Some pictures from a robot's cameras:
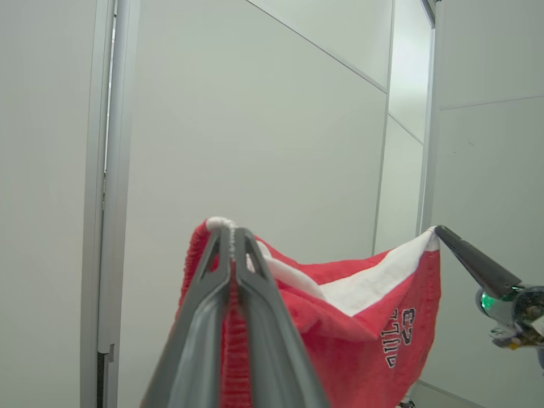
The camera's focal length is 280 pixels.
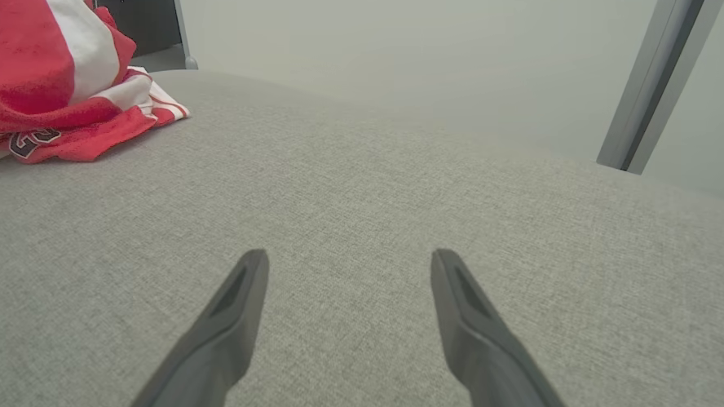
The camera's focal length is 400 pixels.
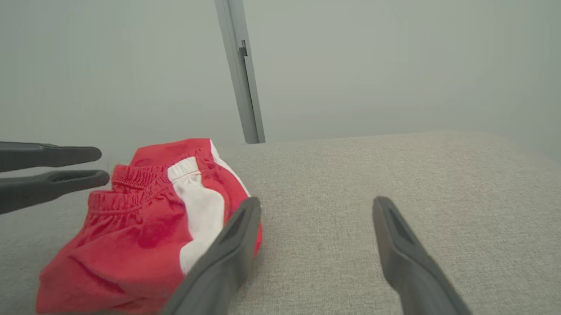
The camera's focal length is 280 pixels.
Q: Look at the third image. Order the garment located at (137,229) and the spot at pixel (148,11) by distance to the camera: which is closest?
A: The garment located at (137,229)
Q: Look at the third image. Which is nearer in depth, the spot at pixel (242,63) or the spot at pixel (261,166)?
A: The spot at pixel (261,166)
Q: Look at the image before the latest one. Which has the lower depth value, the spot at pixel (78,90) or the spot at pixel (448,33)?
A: The spot at pixel (78,90)
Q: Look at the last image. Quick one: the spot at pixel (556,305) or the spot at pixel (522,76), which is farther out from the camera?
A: The spot at pixel (522,76)
